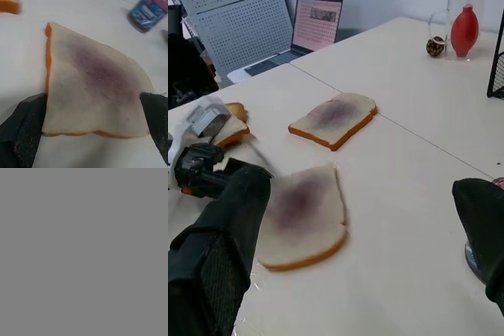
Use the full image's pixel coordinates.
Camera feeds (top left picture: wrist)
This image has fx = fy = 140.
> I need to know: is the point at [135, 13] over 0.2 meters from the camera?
Yes
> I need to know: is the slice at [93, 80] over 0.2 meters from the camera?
No
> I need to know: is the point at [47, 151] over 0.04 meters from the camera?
Yes
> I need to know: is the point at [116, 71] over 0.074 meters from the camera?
Yes
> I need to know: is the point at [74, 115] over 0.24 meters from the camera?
No
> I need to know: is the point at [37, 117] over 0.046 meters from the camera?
Yes
